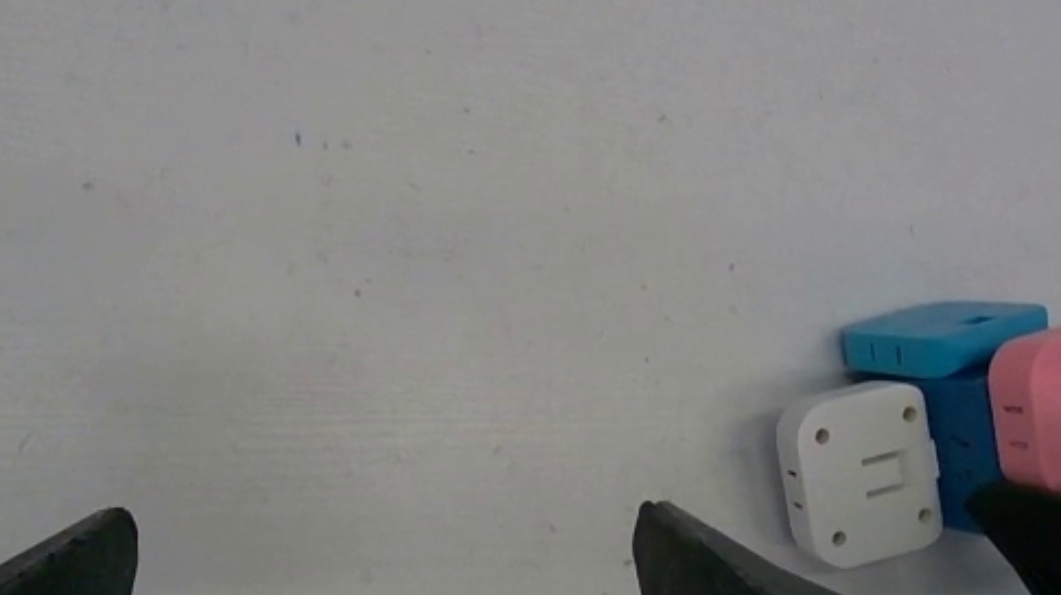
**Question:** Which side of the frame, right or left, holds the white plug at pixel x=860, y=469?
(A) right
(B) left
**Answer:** A

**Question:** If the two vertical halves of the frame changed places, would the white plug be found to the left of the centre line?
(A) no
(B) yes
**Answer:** B

